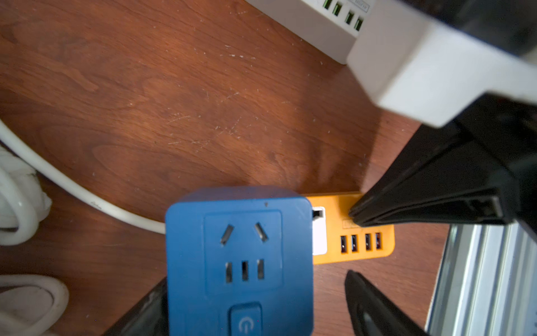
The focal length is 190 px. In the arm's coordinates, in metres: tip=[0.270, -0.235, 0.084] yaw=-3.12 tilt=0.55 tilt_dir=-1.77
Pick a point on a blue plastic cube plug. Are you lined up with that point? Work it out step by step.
Blue plastic cube plug: at (239, 262)
Spot straight below the gripper: (265, 278)
Gap right in the picture ≈ -0.013 m
Gap up in the picture ≈ 0.013 m
Picture right, in the arm's axes = (cos(yaw), sin(yaw)) = (cos(-3.12), sin(-3.12)) = (-1.000, -0.022)
Picture up, in the arm's axes = (-sin(yaw), cos(yaw)) = (0.022, -1.000)
Move = gap right × picture right + gap up × picture up = -0.013 × (-1.000, -0.022) + 0.013 × (0.022, -1.000) = (0.013, -0.013) m
New position = tip + move = (0.270, -0.235) + (0.013, -0.013) = (0.283, -0.248) m
Length of the move = √(0.013² + (-0.013)²) = 0.018 m
Lined up (within 0.02 m)? 0.018 < 0.02, so yes
